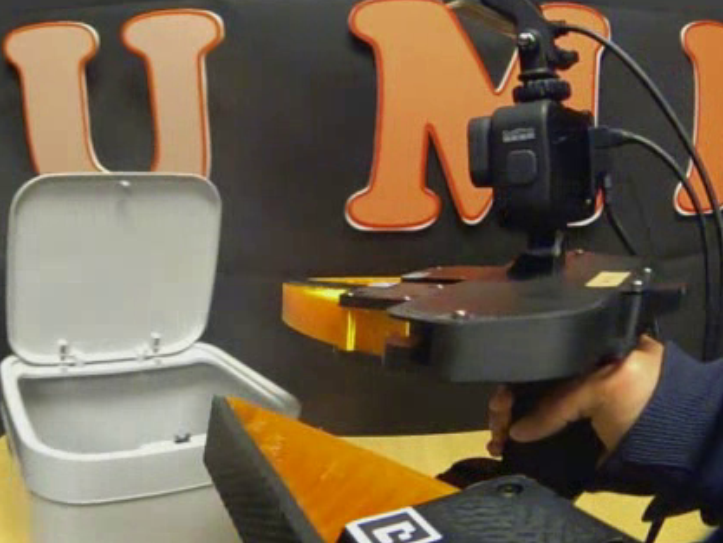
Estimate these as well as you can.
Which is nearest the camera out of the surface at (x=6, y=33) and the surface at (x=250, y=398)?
the surface at (x=250, y=398)
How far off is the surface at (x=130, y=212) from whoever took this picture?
approx. 0.486 metres
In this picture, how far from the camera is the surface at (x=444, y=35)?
approx. 0.685 metres
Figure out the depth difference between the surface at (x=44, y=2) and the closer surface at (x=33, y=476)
approx. 0.295 metres
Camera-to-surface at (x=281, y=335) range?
approx. 0.825 metres
